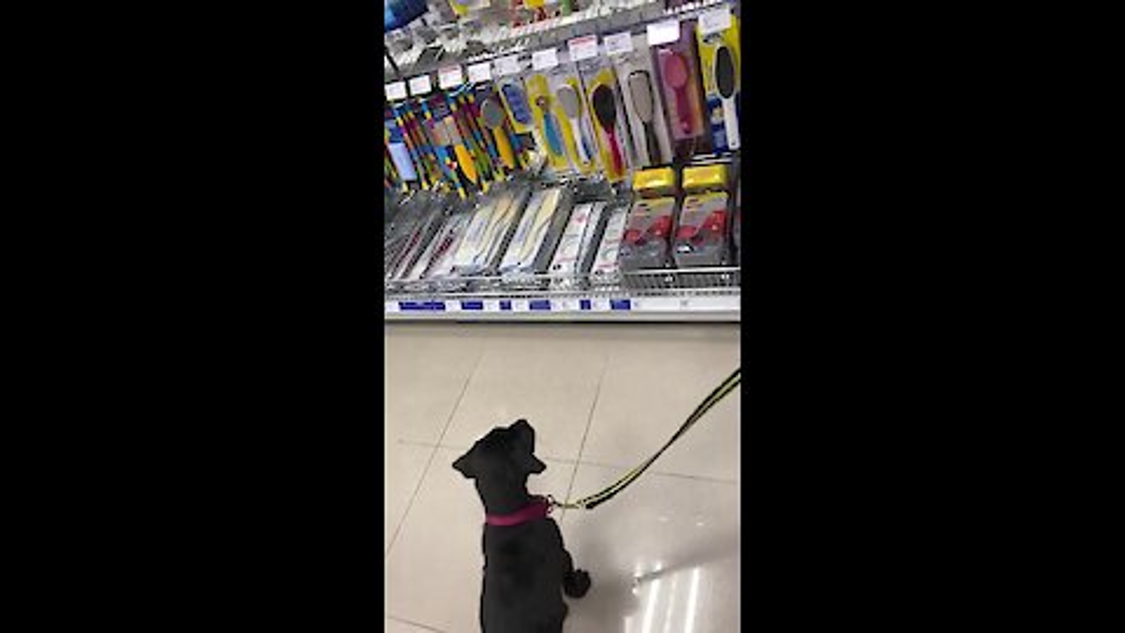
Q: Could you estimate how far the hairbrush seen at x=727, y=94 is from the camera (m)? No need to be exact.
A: It's about 1.46 metres away.
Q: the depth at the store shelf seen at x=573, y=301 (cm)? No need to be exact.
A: 165 centimetres.
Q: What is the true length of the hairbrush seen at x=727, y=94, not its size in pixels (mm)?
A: My estimate is 197 millimetres.
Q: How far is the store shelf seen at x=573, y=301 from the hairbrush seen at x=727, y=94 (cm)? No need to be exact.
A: roughly 54 centimetres
